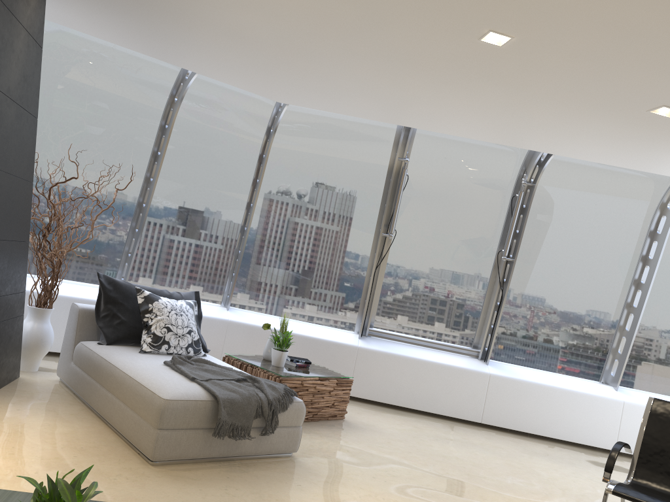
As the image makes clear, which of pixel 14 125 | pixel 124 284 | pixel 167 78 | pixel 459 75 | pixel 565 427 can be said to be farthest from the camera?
pixel 565 427

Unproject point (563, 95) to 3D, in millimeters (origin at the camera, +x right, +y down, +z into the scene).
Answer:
(1582, -1080, 4015)

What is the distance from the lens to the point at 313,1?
338cm

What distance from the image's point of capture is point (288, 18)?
3.68 m

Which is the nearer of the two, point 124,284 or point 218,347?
point 124,284

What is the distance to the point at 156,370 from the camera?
4.12m

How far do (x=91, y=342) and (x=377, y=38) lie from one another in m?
3.31

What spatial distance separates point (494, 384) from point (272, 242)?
309 cm

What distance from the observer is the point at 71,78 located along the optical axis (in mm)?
5710

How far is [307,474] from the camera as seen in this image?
396 centimetres

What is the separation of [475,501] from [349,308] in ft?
11.0

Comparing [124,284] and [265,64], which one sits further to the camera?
[124,284]

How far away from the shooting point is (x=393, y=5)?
3.23m

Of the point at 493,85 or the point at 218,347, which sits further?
the point at 218,347

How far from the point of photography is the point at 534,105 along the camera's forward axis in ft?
14.2

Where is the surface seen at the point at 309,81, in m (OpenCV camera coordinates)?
(-0.21, -1.40, 4.79)

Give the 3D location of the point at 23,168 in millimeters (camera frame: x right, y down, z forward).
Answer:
(-2143, -564, 3988)

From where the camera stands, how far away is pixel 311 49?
4.10 meters

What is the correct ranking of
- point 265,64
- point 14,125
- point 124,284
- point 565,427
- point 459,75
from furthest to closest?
point 565,427, point 124,284, point 265,64, point 459,75, point 14,125

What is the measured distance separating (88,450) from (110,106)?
3681mm

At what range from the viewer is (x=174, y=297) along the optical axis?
5.27 meters

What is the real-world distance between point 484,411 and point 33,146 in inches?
208

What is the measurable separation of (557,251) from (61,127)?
220 inches
